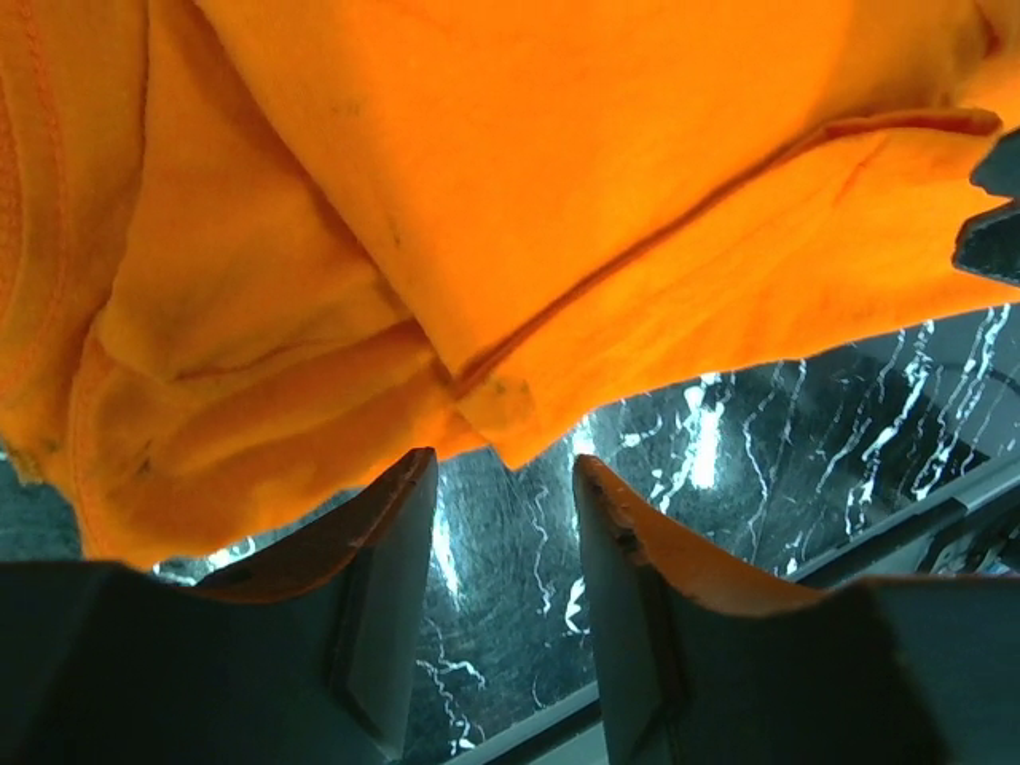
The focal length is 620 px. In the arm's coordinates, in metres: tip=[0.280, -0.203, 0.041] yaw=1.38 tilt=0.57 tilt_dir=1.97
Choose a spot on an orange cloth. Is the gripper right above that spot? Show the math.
Orange cloth: pixel (321, 238)
Going straight down, the gripper lands at: (478, 436)
Offset right in the picture ~ -0.031 m
Offset up in the picture ~ 0.057 m
Picture right, in the arm's axes = (cos(yaw), sin(yaw)) = (cos(1.38), sin(1.38)) = (0.190, 0.982)
Picture up, in the arm's axes = (-sin(yaw), cos(yaw)) = (-0.982, 0.190)
Move = offset right * picture right + offset up * picture up = -0.031 * (0.190, 0.982) + 0.057 * (-0.982, 0.190) = (-0.062, -0.020) m
New position = tip + move = (0.280, -0.203) + (-0.062, -0.020) = (0.218, -0.223) m
Length of the move = sqrt((-0.062)**2 + (-0.020)**2) = 0.065 m
Lined up (within 0.02 m)? 0.065 >= 0.02, so no
